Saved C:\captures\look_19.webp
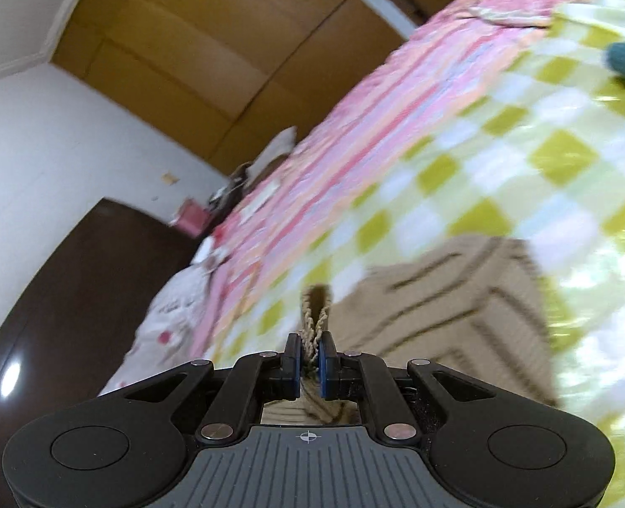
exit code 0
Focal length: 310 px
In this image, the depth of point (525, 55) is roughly 311 millimeters.
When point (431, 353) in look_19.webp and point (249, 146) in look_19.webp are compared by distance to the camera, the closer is point (431, 353) in look_19.webp.
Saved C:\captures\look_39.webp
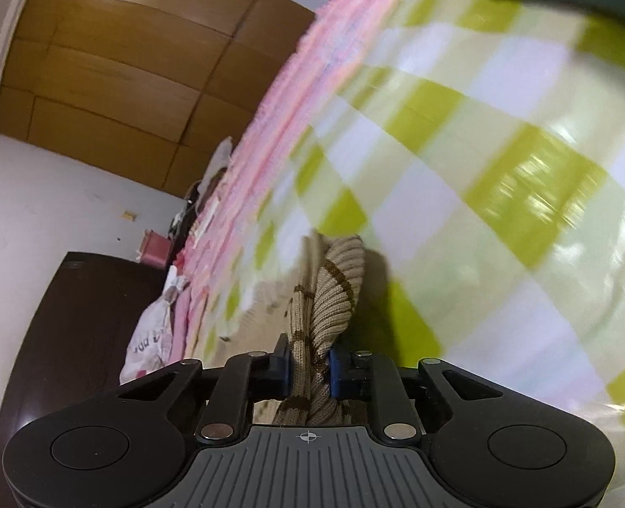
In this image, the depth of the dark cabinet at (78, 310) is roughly 1067 millimeters.
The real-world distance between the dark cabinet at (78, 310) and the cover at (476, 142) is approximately 1471 millimeters.
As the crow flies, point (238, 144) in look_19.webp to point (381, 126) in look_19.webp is 1801 millimeters.
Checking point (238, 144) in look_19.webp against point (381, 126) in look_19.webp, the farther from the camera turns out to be point (238, 144) in look_19.webp.
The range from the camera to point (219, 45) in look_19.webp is 1701 millimeters.
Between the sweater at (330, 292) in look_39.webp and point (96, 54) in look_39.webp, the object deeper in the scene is point (96, 54) in look_39.webp.
